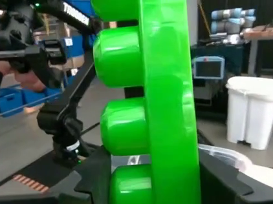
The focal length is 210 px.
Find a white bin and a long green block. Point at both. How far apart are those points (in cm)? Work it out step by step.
White bin: pixel (256, 110), depth ≈ 179.8 cm
Long green block: pixel (147, 116), depth ≈ 8.2 cm
Offset in the image plane ≈ 107.0 cm
Depth offset = 179.8 - 8.2 = 171.6 cm
Straight-line distance = sqrt(offset in the image plane^2 + depth offset^2) = sqrt(107.0^2 + 171.6^2) = 202.2 cm
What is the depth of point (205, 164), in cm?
8.2
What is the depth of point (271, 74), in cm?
267.0
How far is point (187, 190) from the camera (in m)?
0.081
